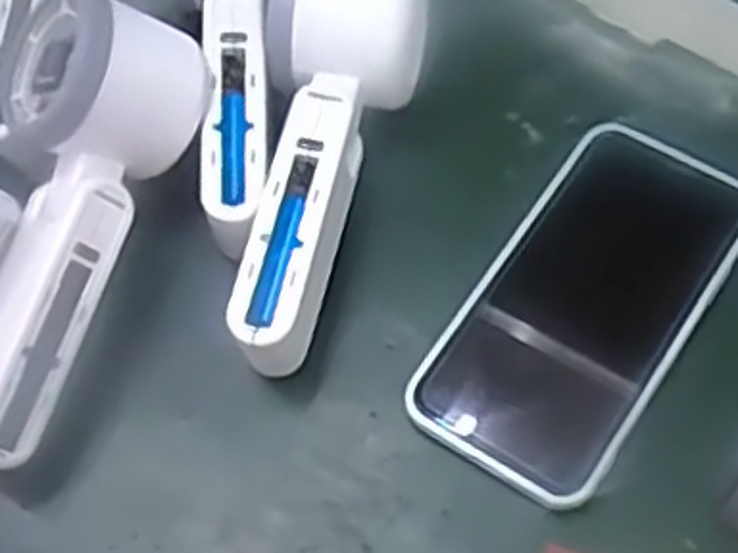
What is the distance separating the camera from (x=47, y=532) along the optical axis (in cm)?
38.1

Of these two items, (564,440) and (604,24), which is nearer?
(564,440)

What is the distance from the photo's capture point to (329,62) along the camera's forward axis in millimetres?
416

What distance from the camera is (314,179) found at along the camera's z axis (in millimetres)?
389

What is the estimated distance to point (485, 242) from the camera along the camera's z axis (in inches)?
16.23

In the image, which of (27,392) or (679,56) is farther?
(679,56)

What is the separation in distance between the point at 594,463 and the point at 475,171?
127mm

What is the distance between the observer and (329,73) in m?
0.416

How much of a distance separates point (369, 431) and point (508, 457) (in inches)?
1.97

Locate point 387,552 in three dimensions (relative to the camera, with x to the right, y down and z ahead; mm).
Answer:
(6, 92, 370)

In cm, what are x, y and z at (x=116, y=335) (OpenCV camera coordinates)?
(-8.9, 2.1, 39.6)

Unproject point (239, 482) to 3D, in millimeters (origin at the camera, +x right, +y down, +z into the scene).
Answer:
(-44, 71, 382)

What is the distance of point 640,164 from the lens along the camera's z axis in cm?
41.5

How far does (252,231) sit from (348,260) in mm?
51

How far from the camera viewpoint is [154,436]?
15.38 inches

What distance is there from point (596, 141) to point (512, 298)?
7.9 centimetres

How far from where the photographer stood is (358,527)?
37.4cm

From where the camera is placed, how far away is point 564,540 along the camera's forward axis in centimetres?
36.6

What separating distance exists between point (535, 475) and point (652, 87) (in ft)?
0.554

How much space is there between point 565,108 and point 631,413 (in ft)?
0.440
